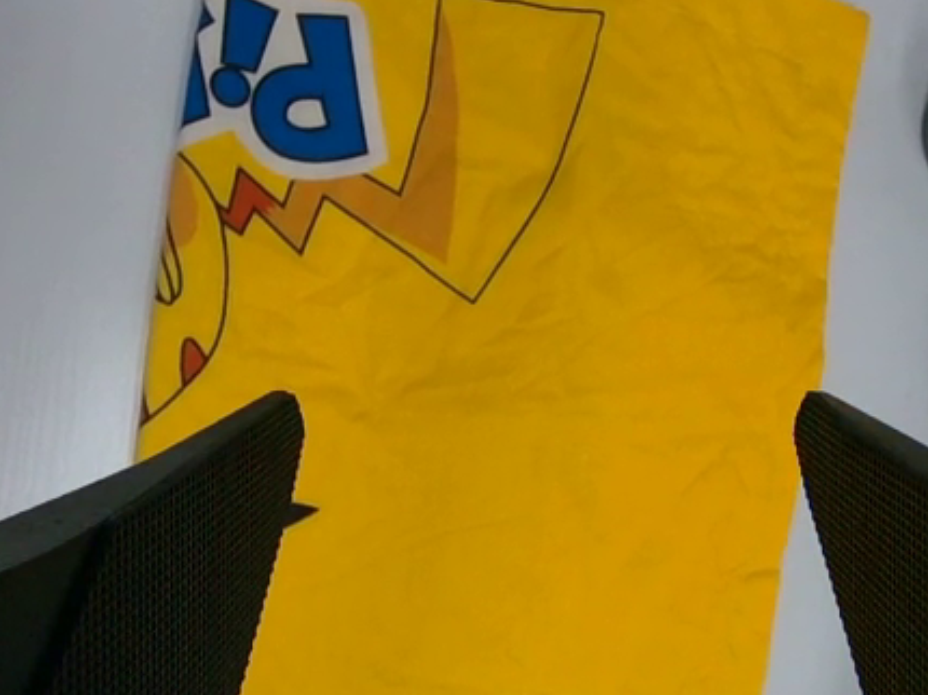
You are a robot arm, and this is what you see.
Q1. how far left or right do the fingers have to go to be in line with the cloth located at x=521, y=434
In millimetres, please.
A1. left by 19 mm

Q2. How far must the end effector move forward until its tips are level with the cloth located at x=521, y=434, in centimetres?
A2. 15.6 cm

